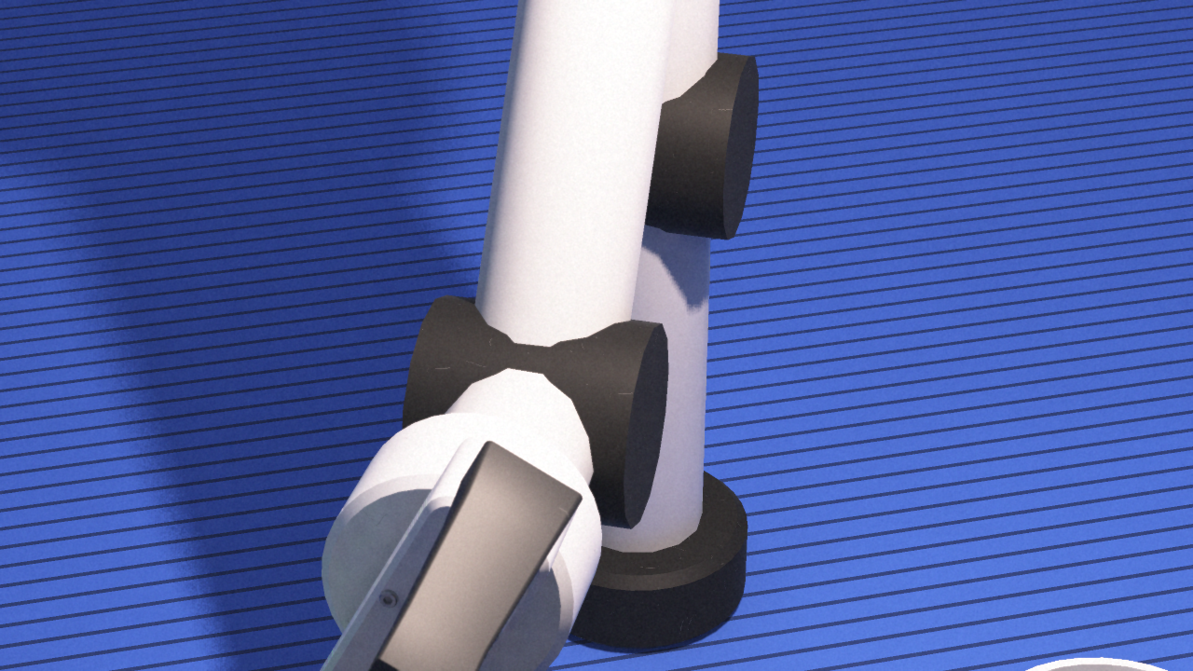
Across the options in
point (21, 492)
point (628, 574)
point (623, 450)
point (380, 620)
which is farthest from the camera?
point (21, 492)

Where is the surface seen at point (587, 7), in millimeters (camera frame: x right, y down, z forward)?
(-3, -100, 839)

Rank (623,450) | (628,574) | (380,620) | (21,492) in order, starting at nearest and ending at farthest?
(380,620) → (623,450) → (628,574) → (21,492)

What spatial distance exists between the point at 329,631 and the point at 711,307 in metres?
0.277

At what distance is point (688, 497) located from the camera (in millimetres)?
1025

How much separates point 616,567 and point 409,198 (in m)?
0.347

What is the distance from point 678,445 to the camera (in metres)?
1.007

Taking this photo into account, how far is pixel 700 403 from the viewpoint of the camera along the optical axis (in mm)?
1008

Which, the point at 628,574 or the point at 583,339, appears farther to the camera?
the point at 628,574

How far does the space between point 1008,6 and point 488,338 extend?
0.721 m

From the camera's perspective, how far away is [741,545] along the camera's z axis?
40.86 inches

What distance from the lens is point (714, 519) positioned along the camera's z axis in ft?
3.429

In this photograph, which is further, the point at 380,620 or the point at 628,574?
the point at 628,574

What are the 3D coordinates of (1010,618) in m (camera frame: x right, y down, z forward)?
(0.159, 0.108, 1.052)

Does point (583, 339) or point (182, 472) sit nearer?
point (583, 339)

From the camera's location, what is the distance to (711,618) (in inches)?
40.78

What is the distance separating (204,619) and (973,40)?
1.972ft

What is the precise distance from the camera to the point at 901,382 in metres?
1.187

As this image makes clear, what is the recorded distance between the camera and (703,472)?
103.7 centimetres

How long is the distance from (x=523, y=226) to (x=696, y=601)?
0.234 meters

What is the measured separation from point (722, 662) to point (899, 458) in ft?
0.503

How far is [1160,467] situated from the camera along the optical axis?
113.5cm

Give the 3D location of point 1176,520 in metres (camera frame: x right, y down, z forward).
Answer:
(0.233, 0.074, 1.104)
